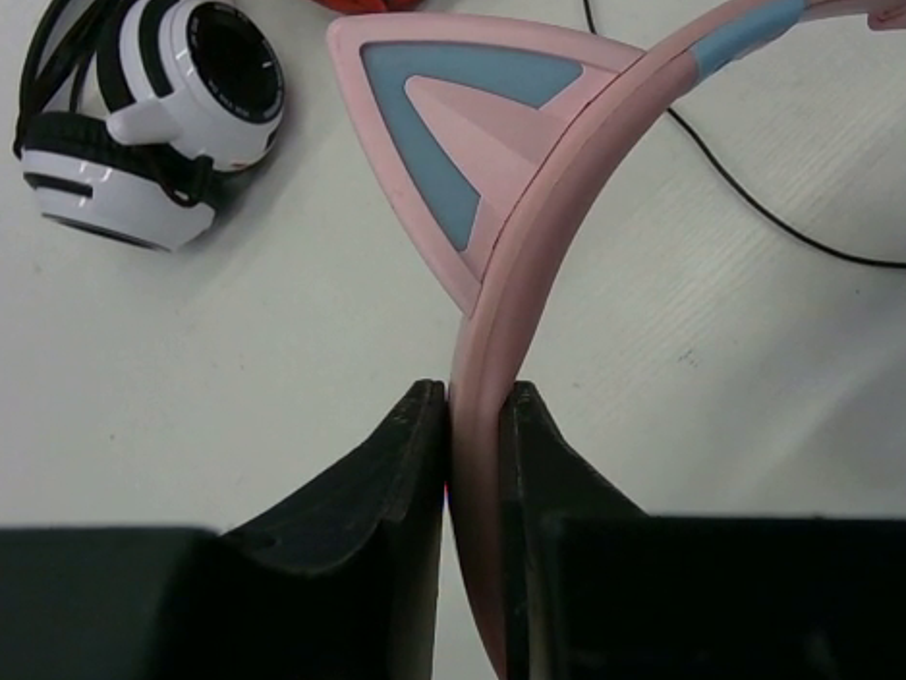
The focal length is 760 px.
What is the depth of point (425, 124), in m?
0.12
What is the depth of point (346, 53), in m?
0.12
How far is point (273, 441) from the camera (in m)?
0.42
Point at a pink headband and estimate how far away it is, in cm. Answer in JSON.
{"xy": [539, 163], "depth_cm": 12.7}
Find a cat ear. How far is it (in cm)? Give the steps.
Location: (462, 101)
Endpoints: (329, 33), (536, 171)
Size in the image = √((536 − 329)² + (171 − 33)²) = 249 px
Real size ≈ 4.0 cm
Depth = focal length × real size / size in the image = 760 × 4.0 / 249 = 12.2 cm
